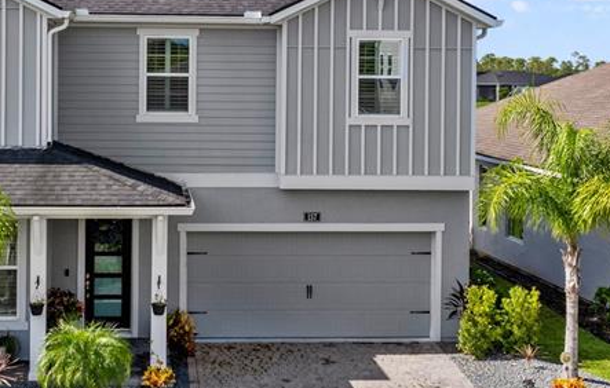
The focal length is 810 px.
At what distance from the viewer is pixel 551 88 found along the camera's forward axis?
2611cm

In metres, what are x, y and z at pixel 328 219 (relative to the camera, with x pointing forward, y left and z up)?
(14.79, -0.37, -0.43)

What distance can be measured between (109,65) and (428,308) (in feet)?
23.8

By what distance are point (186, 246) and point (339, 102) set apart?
12.2 feet

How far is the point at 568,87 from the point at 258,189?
44.9 feet

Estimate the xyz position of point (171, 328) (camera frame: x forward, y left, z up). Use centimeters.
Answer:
(1350, 222, -221)

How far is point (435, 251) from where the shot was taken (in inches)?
603

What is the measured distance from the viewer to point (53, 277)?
13.6 metres

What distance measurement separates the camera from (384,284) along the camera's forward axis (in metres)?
15.3

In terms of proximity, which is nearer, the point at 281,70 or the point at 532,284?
the point at 281,70

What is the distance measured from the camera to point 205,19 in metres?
13.9

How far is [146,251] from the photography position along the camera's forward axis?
1399cm

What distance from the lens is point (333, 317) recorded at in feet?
49.9

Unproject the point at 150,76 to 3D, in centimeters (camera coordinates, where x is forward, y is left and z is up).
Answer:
(1417, 276, 211)

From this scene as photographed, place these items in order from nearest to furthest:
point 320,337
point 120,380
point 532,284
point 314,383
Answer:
point 120,380
point 314,383
point 320,337
point 532,284

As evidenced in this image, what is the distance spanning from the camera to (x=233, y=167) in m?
14.5

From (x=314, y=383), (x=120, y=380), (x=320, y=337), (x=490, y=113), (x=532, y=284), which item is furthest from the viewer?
(x=490, y=113)

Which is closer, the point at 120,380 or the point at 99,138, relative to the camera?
the point at 120,380

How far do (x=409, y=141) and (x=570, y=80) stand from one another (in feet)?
42.5

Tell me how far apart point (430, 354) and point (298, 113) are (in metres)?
4.66

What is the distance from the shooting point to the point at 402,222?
15.0 m

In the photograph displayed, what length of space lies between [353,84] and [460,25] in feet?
7.06
